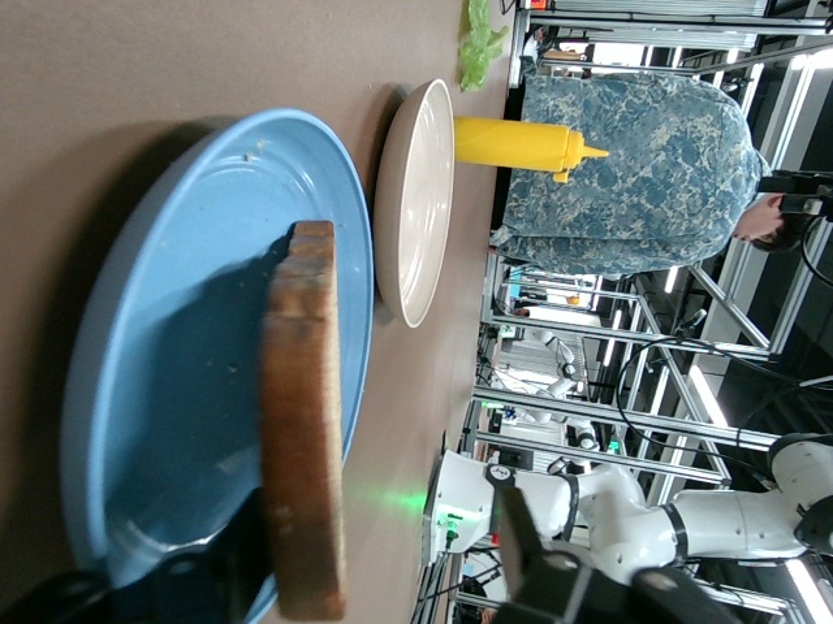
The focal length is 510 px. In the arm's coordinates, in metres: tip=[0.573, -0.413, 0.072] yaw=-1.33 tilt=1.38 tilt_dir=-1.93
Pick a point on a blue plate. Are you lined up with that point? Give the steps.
Blue plate: pixel (160, 447)
Going straight down, the gripper lands at: (184, 465)
Gap right in the picture ≈ -0.005 m
Gap up in the picture ≈ 0.017 m
Picture right, in the arm's axes = (cos(yaw), sin(yaw)) = (cos(-1.33), sin(-1.33)) = (0.238, -0.971)
Picture up, in the arm's axes = (-sin(yaw), cos(yaw)) = (0.971, 0.238)
Move = gap right * picture right + gap up * picture up = -0.005 * (0.238, -0.971) + 0.017 * (0.971, 0.238) = (0.015, 0.009) m
Target = tip + move = (0.573, -0.413) + (0.015, 0.009) = (0.588, -0.404) m
Length of the move = sqrt(0.015^2 + 0.009^2) = 0.017 m
Lined up (within 0.02 m)? 0.017 < 0.02, so yes
